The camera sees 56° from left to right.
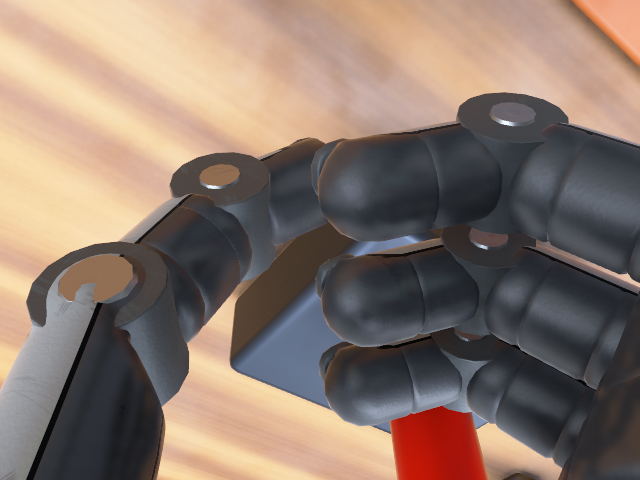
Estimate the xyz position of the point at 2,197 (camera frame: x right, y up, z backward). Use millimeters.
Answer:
(-120, 16, -227)

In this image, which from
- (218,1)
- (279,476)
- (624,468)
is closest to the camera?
(624,468)

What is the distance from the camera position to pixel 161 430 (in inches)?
3.31

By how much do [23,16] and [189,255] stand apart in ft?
0.42

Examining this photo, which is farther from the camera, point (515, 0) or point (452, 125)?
point (515, 0)

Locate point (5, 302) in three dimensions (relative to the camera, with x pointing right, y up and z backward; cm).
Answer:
(-13.9, -2.8, -26.5)

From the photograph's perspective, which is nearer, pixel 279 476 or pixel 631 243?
pixel 631 243

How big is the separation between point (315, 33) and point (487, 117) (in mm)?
115

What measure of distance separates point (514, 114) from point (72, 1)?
148 mm

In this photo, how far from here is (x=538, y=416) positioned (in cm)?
10.5

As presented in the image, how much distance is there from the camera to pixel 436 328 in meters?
0.10

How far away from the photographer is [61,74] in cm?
19.6

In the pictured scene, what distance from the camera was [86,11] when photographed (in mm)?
182

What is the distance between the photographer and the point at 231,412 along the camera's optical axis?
328 mm

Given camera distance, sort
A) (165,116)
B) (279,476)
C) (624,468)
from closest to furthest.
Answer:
(624,468)
(165,116)
(279,476)

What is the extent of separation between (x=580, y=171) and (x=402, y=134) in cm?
2.4

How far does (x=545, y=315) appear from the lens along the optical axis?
0.305 feet

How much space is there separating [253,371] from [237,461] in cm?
15.1

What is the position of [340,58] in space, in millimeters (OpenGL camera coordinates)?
(7, 59, -195)

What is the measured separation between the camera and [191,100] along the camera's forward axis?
203 mm

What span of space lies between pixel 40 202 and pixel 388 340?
0.587 feet

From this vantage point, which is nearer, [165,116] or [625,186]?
[625,186]

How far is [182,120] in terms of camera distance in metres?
0.21
